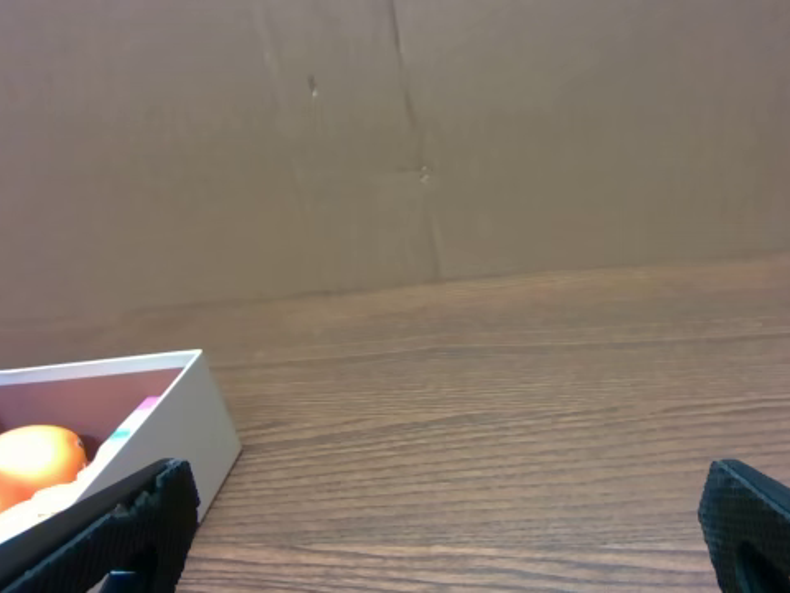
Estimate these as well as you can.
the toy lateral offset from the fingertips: 27.7 cm left
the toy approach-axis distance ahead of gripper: 20.2 cm
